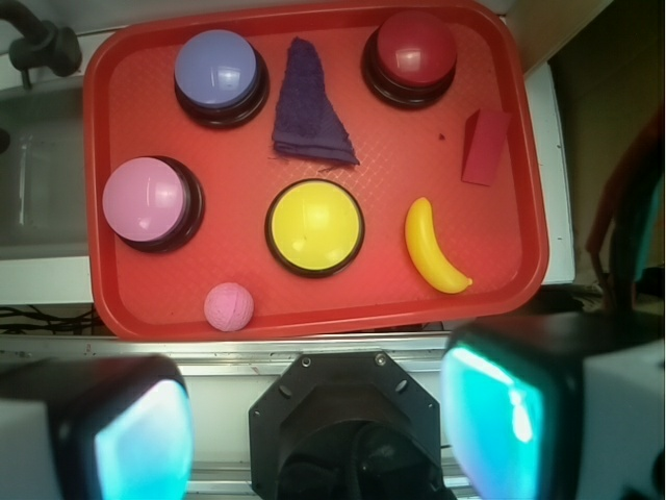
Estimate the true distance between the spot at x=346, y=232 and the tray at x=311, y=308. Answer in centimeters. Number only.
7.7
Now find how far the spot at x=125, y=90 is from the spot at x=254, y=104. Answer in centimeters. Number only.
13.0
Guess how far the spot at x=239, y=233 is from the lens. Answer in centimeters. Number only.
30.9
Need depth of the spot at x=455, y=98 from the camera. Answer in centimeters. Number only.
31.6
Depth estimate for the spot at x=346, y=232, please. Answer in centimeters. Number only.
27.9
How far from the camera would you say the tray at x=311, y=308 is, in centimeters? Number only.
30.7
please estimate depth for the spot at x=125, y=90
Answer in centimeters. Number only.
31.5
